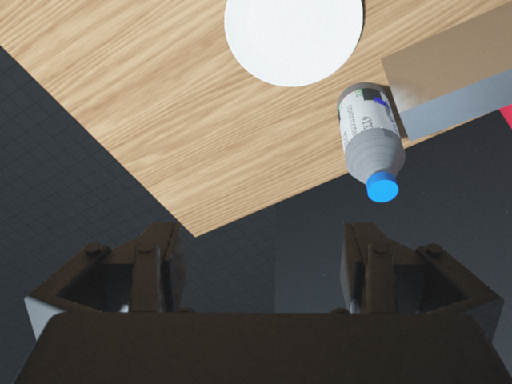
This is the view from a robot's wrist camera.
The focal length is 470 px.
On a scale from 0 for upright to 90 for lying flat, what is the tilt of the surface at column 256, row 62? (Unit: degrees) 70
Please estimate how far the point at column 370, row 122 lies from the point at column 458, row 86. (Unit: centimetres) 10
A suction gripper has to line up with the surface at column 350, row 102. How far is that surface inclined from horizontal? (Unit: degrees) 90
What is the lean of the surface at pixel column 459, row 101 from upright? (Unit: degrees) 90
